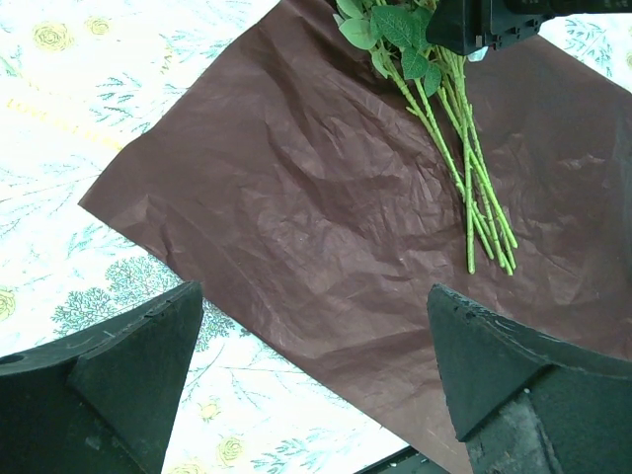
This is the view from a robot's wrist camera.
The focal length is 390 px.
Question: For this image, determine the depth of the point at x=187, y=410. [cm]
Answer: The range from the camera to the point at x=187, y=410 is 31.9cm.

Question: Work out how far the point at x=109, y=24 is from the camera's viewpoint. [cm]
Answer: The point at x=109, y=24 lies at roughly 36.3cm from the camera.

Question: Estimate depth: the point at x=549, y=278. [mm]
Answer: The point at x=549, y=278 has a depth from the camera of 447mm.

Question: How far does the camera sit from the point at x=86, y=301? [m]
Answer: The depth of the point at x=86, y=301 is 0.314m.

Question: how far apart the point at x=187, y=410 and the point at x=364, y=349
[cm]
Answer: The distance from the point at x=187, y=410 to the point at x=364, y=349 is 16.7cm.

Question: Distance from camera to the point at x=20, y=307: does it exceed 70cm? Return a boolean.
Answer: false

